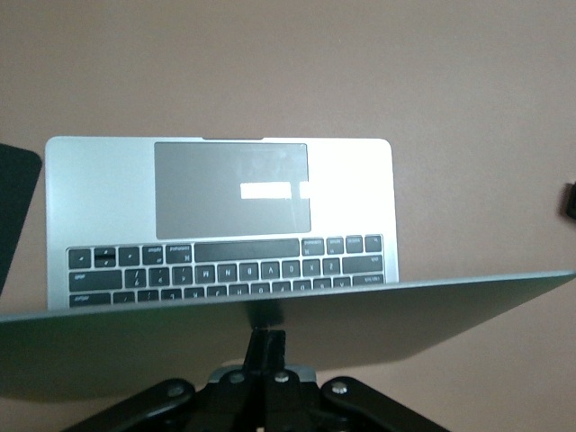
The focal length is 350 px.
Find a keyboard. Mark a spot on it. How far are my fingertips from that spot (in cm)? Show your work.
Where the fingertips would meet: pixel (268, 351), depth: about 16.4 cm
Keyboard: pixel (163, 272), depth: about 29.2 cm
Ahead = object depth - fingertip depth = 29.2 - 16.4 = 12.8 cm
Right of the fingertips: about -9.6 cm
Down from the fingertips: about -1.8 cm
Total distance = sqrt(ahead^2 + right^2 + down^2) = sqrt(12.8^2 + (-9.6)^2 + (-1.8)^2) = 16.1 cm
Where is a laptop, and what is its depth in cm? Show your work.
Location: (158, 220)
Edge pixels: (47, 223), (394, 217)
Size in pixels = sqrt((394 - 47)^2 + (223 - 217)^2) = 347 px
Real size: about 30.2 cm
Distance from the camera = focal length * real size / size in pixels = 350 * 30.2 / 347 = 30.5 cm
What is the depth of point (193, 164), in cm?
30.4
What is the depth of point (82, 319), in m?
0.14
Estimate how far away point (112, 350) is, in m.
0.18
